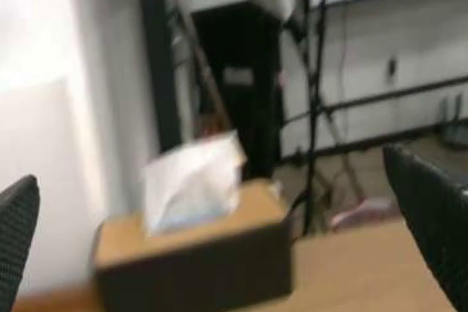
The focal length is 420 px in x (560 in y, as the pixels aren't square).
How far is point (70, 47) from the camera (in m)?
0.52
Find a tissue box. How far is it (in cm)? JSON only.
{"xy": [191, 255], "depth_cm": 46.8}
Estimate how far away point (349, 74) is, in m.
2.61
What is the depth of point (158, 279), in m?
0.47
